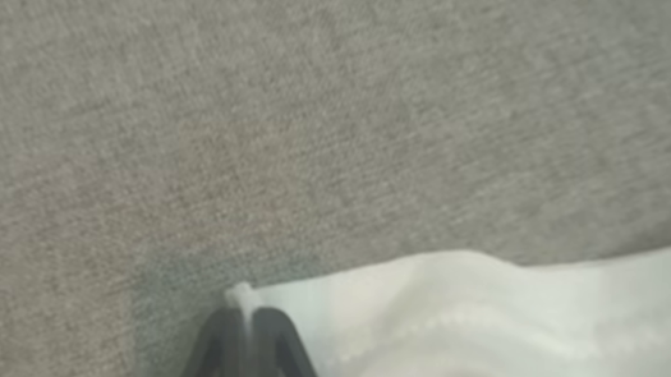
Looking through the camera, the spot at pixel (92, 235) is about 10.4 cm away.
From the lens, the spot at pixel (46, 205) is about 10.4 cm away.
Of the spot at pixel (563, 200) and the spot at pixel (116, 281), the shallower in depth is the spot at pixel (116, 281).
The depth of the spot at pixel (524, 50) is 13.1 cm.
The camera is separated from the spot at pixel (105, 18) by 11.7 cm.
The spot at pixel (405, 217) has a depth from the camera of 11.5 cm.
